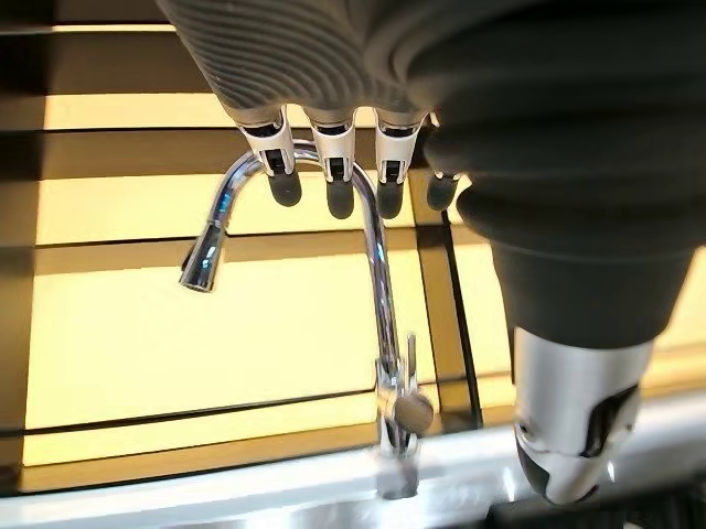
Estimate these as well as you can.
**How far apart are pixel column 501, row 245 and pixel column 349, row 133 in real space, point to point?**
Looks like 4.0 inches.

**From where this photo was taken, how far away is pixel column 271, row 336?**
Maybe 23.1 inches.

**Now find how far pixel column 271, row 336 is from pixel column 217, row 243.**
Estimated: 14.3 inches.

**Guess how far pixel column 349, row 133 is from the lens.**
Estimated at 5.6 inches.

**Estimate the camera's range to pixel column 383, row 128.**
Looks like 5.4 inches.

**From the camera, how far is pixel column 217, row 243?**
Estimated at 9.7 inches.

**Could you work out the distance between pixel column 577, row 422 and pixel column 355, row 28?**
That's roughly 3.4 inches.

